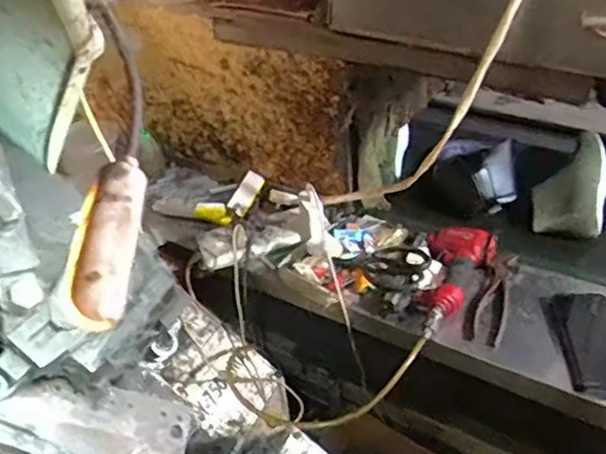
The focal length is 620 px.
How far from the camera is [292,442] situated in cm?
81.1

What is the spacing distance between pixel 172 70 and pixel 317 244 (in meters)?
0.447

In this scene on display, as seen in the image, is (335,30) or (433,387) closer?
(335,30)

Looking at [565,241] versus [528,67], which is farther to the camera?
[565,241]

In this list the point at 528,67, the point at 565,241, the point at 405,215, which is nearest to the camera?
the point at 528,67

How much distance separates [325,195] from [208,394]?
0.423 m

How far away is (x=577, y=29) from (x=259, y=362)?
0.747 meters

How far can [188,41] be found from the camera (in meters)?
1.113

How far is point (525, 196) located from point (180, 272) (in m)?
0.674

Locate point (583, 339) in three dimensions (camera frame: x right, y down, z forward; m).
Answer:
(0.412, 0.165, 0.905)

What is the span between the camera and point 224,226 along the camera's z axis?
118.7 cm

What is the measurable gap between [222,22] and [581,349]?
787 millimetres

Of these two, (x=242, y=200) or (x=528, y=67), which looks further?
(x=242, y=200)

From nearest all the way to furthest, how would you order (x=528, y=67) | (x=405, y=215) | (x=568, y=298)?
(x=528, y=67), (x=568, y=298), (x=405, y=215)

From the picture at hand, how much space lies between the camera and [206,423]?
3.363ft

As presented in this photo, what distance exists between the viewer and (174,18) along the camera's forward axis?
1091mm

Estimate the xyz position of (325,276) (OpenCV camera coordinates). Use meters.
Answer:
(0.038, 0.085, 1.046)

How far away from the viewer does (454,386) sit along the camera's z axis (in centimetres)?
133.6

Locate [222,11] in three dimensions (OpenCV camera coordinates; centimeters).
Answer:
(-14.3, -38.3, 109.2)

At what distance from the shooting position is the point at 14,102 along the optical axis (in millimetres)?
505

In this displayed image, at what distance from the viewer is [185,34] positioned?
110.5 cm

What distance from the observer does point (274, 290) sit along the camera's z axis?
1.106 m

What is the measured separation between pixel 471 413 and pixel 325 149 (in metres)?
0.677
